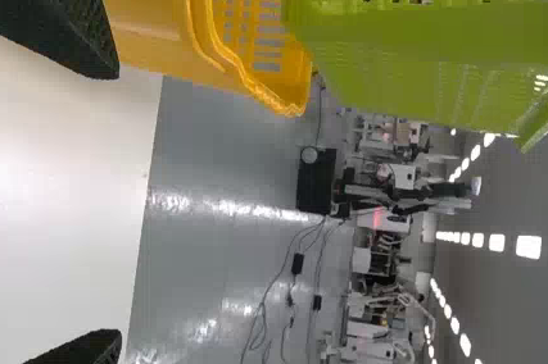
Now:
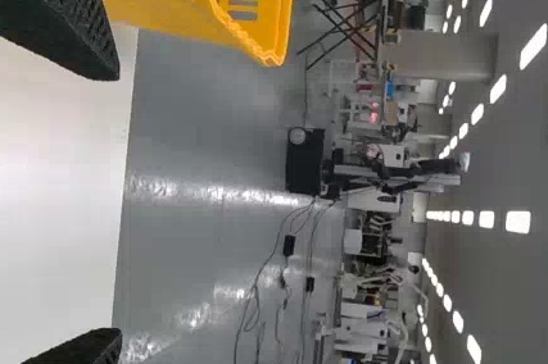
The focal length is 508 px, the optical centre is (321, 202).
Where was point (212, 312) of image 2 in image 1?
[219, 329]
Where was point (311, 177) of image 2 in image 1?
[322, 197]
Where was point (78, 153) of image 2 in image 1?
[100, 192]
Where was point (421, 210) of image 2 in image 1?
[431, 230]
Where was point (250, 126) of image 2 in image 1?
[264, 144]
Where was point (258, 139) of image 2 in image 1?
[271, 157]
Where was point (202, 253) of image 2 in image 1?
[211, 270]
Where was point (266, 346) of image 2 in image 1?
out of view
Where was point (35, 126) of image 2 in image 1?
[59, 169]
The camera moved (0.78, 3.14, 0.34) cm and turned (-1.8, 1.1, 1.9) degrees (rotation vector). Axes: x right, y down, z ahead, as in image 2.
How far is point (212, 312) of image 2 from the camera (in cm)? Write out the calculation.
Match in image 1: (219, 329)
Lens distortion: small
Without the rotation = (219, 329) rotated by (1.8, -1.1, -1.9) degrees = (214, 316)
Parallax in y = 316 - 312 = 4 px, too small to triangulate
Depth ≈ 301.8 cm
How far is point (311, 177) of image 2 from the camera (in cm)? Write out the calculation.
Match in image 1: (322, 197)
Lens distortion: small
Without the rotation = (322, 197) rotated by (1.8, -1.1, -1.9) degrees = (312, 181)
Parallax in y = 181 - 177 = 4 px, too small to triangulate
Depth ≈ 449.5 cm
